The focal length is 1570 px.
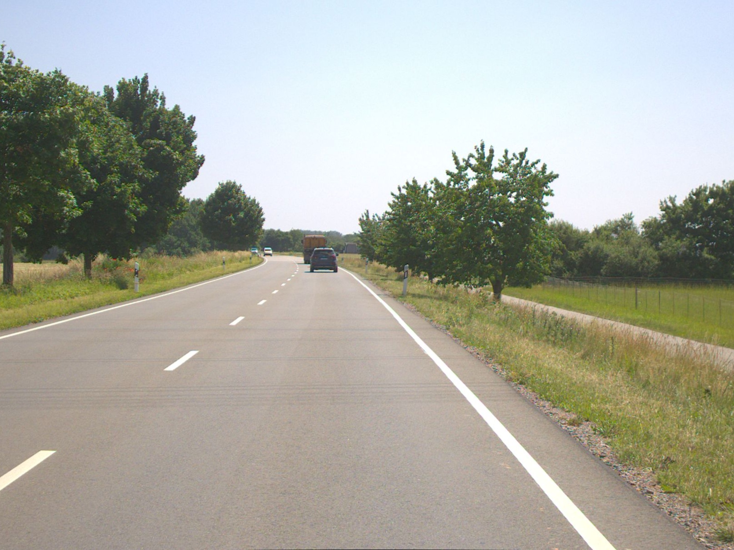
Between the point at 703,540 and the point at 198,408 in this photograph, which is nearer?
the point at 703,540

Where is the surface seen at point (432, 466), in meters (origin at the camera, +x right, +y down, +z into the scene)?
(0.46, 1.34, 11.09)

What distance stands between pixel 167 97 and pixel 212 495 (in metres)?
67.6

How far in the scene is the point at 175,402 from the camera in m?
15.5

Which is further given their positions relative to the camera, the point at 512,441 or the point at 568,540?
the point at 512,441

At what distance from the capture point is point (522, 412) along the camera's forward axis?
14.8 meters

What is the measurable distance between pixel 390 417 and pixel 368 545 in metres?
6.15

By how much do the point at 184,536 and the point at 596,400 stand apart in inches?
329

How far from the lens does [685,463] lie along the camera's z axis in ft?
36.6

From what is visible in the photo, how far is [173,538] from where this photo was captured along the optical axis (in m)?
8.23

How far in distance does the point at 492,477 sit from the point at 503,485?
1.04ft

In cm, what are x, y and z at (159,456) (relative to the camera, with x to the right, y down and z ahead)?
(-152, 132, 1148)

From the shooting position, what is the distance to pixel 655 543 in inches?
322

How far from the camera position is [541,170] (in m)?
53.0

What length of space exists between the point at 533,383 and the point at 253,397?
12.3ft

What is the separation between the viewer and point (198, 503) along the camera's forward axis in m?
9.41

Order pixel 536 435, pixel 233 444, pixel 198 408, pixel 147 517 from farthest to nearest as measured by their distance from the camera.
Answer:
pixel 198 408
pixel 536 435
pixel 233 444
pixel 147 517

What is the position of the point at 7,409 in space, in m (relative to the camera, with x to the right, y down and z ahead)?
(-3.29, 1.22, 14.37)

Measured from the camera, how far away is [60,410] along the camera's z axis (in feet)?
48.3

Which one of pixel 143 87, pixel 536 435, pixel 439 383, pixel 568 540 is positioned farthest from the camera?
pixel 143 87

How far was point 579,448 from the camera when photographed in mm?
12178

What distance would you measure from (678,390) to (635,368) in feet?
9.14

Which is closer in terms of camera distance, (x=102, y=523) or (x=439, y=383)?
(x=102, y=523)
